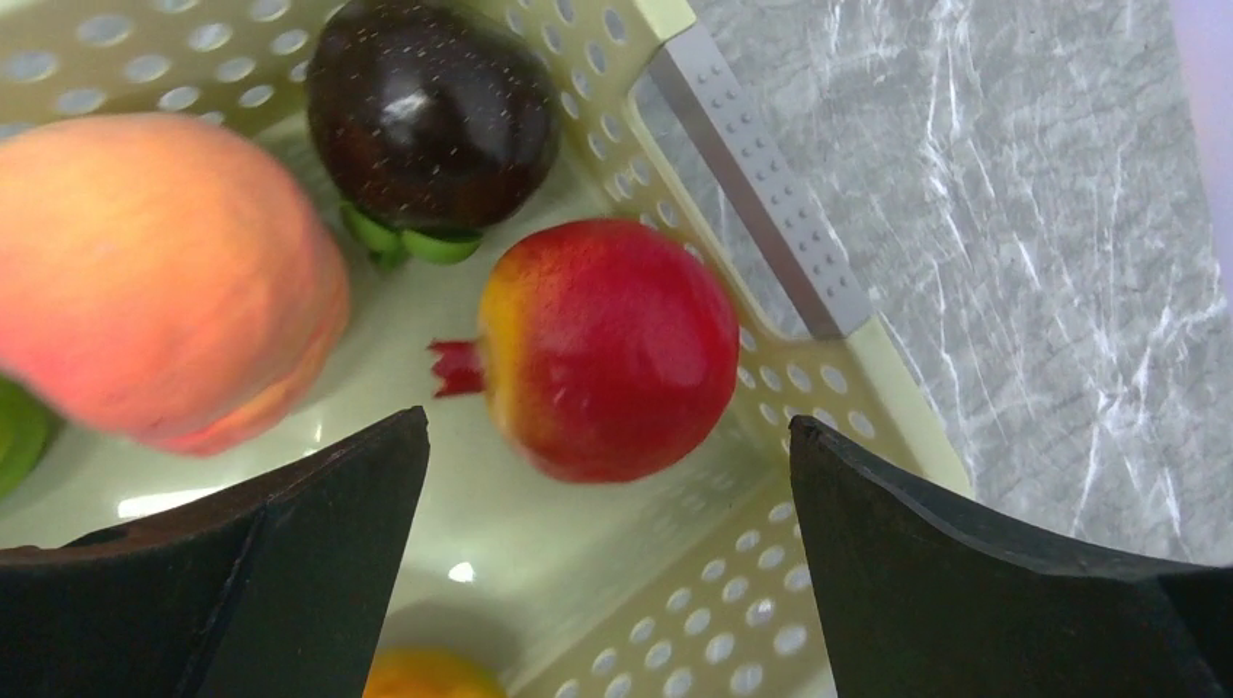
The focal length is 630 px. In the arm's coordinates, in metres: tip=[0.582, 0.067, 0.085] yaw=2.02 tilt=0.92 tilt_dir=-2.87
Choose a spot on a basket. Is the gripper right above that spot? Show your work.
Basket: at (618, 592)
Where the gripper would land: (602, 424)
Offset right in the picture ≈ 0.018 m
Offset up in the picture ≈ -0.064 m
Picture right, in the arm's axes = (cos(yaw), sin(yaw)) = (cos(2.02), sin(2.02)) = (-0.434, 0.901)
Picture up, in the arm's axes = (-sin(yaw), cos(yaw)) = (-0.901, -0.434)
Move = offset right × picture right + offset up × picture up = 0.018 × (-0.434, 0.901) + (-0.064) × (-0.901, -0.434) = (0.050, 0.044) m
Goal = tip + move = (0.582, 0.067) + (0.050, 0.044) = (0.632, 0.111) m
Distance to move = √(0.050² + 0.044²) = 0.067 m
Lined up (within 0.02 m)? 0.067 ≥ 0.02, so no
